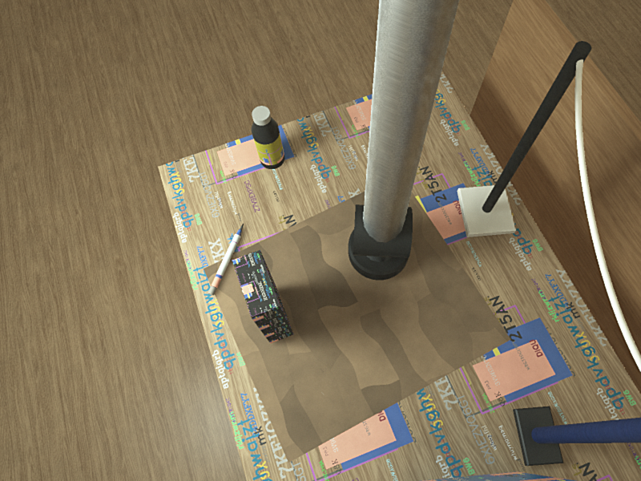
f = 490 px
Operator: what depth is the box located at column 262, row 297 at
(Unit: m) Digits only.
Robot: 0.647
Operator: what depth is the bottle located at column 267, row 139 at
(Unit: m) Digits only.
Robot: 0.841
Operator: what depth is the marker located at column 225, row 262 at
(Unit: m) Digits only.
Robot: 0.850
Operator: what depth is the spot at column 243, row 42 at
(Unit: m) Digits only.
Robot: 2.148
